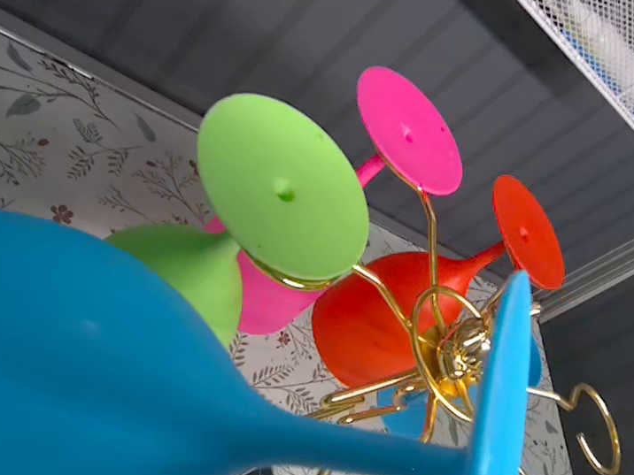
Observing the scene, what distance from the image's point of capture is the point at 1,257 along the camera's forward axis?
0.14 m

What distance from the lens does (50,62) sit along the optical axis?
23.49 inches

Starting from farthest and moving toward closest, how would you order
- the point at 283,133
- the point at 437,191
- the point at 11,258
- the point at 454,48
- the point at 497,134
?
the point at 497,134
the point at 454,48
the point at 437,191
the point at 283,133
the point at 11,258

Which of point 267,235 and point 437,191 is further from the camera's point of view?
point 437,191

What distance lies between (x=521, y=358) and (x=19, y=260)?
0.10 m

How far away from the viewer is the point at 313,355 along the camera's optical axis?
62.0 cm

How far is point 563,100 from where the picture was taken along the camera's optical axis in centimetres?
67.1

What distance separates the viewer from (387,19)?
0.60 metres

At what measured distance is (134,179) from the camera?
23.37 inches

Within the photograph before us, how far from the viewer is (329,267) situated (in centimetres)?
23.4

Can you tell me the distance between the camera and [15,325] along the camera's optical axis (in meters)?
0.13

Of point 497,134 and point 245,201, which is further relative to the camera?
point 497,134

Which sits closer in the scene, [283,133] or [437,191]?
[283,133]

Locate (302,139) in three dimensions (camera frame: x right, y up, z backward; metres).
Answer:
(-0.003, 0.038, -0.256)

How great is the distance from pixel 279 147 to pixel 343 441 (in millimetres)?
147

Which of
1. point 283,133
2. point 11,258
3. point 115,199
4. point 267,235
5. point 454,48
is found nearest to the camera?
point 11,258

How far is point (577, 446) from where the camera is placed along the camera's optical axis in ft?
2.87

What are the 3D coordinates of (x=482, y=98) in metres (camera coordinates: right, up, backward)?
(0.196, 0.152, -0.678)

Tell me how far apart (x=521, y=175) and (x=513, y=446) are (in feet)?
2.36

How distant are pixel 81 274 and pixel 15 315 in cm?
1.4

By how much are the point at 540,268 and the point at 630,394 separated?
63.6 cm

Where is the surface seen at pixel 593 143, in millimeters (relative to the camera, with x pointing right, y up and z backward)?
(363, 116, -725)

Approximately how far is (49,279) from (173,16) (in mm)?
527
